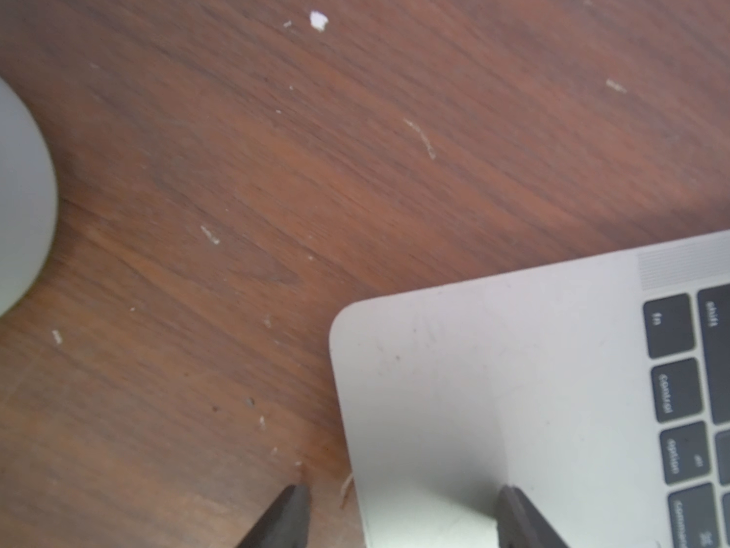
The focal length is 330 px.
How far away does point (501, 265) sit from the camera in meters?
0.099

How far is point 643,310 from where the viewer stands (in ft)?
0.307

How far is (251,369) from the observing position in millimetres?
98

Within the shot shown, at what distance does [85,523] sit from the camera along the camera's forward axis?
0.093 m

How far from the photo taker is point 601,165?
0.335 feet

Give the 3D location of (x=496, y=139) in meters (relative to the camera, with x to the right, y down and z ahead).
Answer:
(0.041, -0.039, 0.103)

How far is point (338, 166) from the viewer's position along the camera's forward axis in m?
0.102

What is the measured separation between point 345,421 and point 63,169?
0.320ft

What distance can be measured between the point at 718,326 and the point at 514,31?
0.358ft

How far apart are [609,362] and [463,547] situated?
0.221 ft

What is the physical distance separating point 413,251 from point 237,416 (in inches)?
2.69

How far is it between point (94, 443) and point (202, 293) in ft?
0.156

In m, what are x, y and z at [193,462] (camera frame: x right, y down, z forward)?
(-0.048, 0.050, 0.096)

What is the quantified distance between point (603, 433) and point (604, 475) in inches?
0.48

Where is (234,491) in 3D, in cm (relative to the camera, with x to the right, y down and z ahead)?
(-3.7, 5.9, 9.5)

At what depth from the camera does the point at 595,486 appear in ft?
0.293

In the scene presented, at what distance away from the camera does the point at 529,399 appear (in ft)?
0.298

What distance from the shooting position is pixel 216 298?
0.099m
